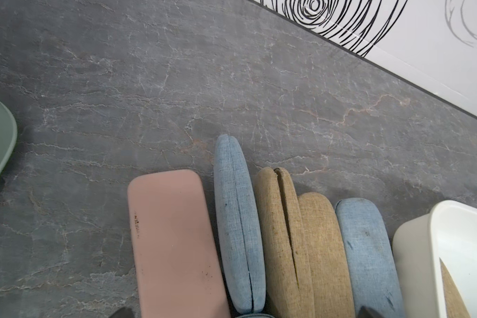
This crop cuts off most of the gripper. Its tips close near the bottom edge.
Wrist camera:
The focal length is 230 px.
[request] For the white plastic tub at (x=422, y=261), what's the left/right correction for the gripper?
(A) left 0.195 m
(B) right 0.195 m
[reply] (B) right 0.195 m
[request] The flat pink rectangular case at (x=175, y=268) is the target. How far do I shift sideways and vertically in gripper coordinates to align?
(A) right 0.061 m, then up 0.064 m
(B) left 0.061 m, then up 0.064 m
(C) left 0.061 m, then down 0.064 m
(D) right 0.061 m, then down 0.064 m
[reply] (C) left 0.061 m, then down 0.064 m
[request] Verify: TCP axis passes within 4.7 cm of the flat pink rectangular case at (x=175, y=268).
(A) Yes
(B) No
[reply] (B) No
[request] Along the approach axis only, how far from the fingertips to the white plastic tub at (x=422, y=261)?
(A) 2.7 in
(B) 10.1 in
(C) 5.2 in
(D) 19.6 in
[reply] (C) 5.2 in
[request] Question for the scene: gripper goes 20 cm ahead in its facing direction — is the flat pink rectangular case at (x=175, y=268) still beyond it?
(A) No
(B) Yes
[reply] (A) No
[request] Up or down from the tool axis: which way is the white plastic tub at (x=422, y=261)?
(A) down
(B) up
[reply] (A) down
